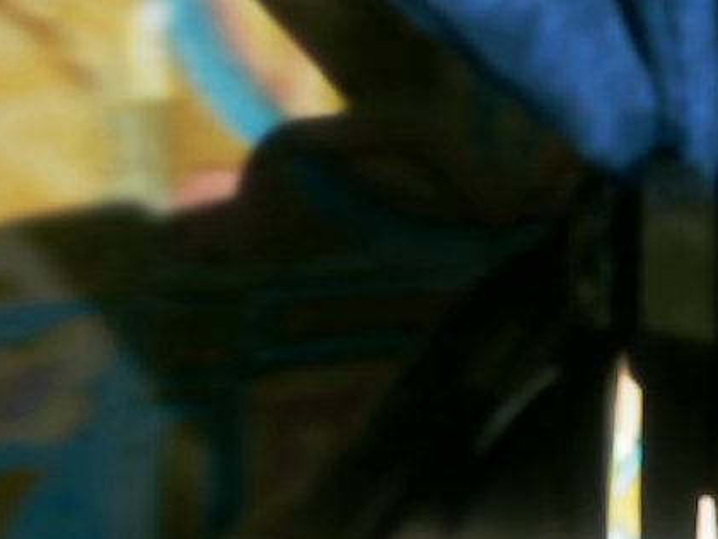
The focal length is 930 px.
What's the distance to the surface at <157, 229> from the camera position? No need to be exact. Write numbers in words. twelve centimetres
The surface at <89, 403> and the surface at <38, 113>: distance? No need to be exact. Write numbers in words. three centimetres
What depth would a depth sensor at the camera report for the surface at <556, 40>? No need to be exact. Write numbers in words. eleven centimetres
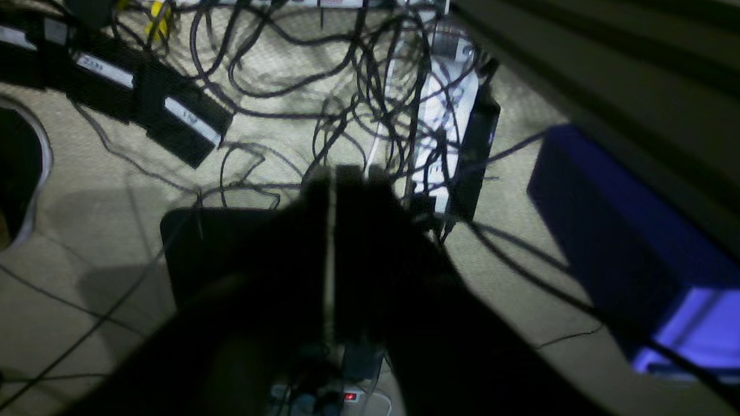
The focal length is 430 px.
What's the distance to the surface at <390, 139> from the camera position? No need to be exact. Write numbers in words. seventy-two centimetres
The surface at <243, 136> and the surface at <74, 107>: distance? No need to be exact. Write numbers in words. thirty centimetres
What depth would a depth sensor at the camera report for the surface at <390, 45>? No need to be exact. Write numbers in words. sixty-five centimetres
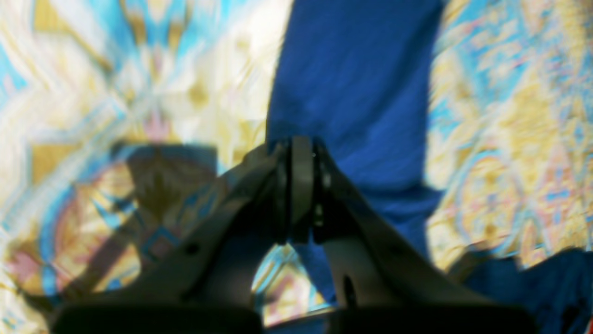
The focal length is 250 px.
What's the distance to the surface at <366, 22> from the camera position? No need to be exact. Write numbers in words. sixteen centimetres
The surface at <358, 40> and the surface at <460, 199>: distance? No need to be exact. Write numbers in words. fifteen centimetres
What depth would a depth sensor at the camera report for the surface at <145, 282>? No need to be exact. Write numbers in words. five centimetres
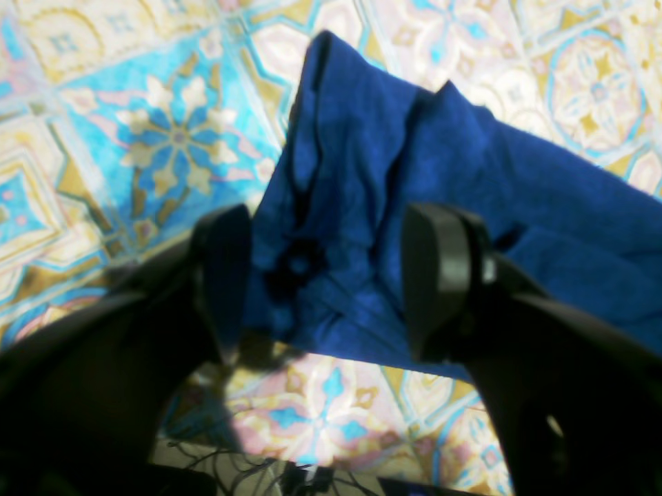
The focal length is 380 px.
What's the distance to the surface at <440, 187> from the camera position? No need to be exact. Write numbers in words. twenty centimetres
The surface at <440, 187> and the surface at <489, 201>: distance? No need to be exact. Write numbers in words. three centimetres
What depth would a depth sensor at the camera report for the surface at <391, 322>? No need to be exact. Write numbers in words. twenty-one centimetres
